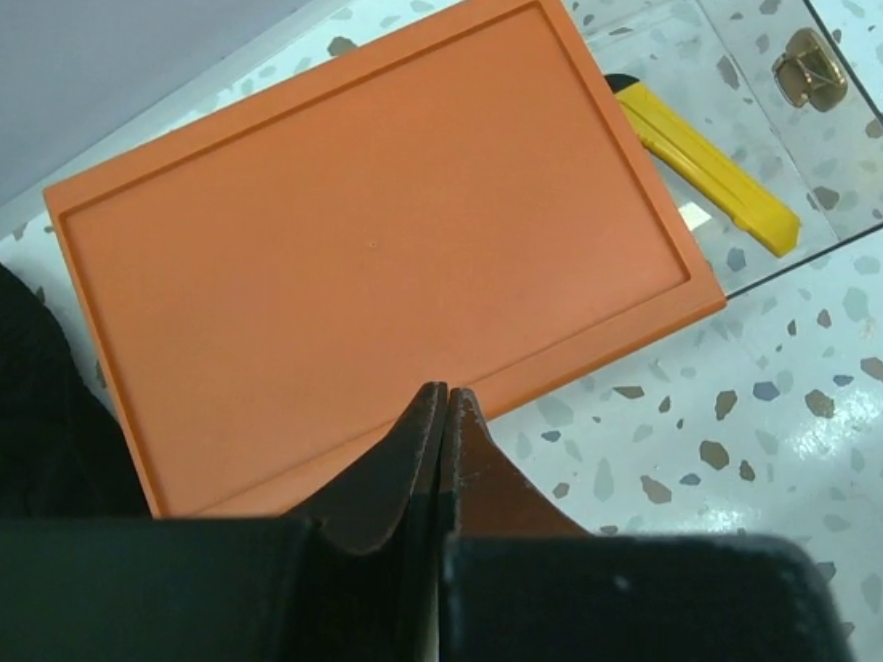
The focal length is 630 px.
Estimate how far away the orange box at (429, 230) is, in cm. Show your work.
Physical span ≈ 22.7 cm
Edge pixels: (106, 375), (634, 139)
Span in the image = sqrt((634 - 106)^2 + (375 - 139)^2) = 578 px
Distance = focal length * physical span / span in the image = 630 * 22.7 / 578 = 24.7 cm
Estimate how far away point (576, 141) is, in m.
0.25
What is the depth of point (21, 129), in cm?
39.8
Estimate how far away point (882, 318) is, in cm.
37.8
